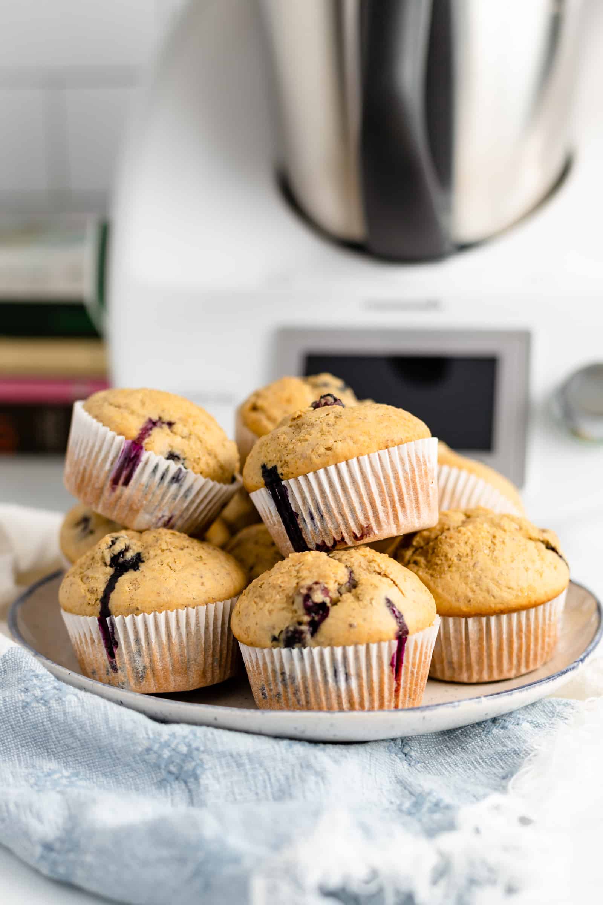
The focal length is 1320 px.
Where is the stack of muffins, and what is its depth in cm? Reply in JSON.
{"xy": [295, 551], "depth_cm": 50.2}
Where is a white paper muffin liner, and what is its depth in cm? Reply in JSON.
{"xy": [340, 674], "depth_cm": 45.5}
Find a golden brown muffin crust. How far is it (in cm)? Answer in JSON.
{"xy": [331, 601], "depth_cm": 45.8}
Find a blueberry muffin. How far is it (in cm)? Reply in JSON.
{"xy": [336, 632], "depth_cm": 45.1}
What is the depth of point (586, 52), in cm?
76.5
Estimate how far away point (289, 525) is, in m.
0.50
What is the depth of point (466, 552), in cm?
50.4
